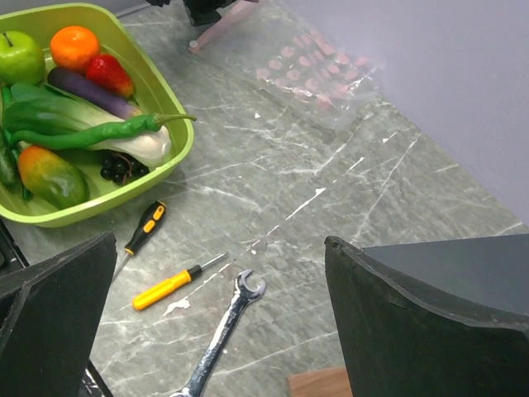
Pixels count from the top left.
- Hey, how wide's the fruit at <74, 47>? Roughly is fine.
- 7 centimeters
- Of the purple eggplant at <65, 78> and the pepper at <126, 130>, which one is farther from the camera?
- The purple eggplant
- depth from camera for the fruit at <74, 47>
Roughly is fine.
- 57 centimeters
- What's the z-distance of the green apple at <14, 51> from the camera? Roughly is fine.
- 53 centimeters
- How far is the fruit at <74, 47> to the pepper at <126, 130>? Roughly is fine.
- 22 centimeters
